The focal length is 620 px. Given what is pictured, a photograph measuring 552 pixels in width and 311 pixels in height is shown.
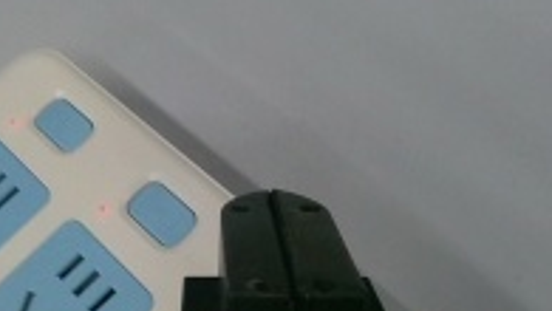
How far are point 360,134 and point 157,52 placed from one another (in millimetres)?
76

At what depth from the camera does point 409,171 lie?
0.179 m

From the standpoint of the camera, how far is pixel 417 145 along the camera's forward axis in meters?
0.182

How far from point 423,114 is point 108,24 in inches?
4.46

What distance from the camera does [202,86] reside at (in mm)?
201

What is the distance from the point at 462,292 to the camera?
161 mm

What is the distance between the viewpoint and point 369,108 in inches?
7.45

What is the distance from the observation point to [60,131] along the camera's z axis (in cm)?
16.4

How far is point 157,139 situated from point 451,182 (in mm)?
81

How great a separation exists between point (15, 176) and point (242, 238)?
0.335ft

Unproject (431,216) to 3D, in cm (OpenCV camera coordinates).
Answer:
(4.1, 1.7, 17.2)

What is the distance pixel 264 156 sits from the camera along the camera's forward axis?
186 millimetres

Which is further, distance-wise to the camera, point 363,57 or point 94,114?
point 363,57

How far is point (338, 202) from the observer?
0.581 feet

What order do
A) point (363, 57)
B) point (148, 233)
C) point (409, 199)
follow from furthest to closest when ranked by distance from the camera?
point (363, 57) → point (409, 199) → point (148, 233)

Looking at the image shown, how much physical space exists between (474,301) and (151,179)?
87mm

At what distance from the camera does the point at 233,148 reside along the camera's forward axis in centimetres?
18.9

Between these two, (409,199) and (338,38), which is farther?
(338,38)

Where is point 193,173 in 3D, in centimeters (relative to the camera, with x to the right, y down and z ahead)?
(-2.1, 0.5, 15.4)

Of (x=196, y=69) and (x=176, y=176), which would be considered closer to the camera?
(x=176, y=176)

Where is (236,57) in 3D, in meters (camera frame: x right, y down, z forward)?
(-0.014, -0.032, 0.205)

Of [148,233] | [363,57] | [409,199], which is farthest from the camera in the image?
[363,57]

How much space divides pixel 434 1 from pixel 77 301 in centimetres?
14.3
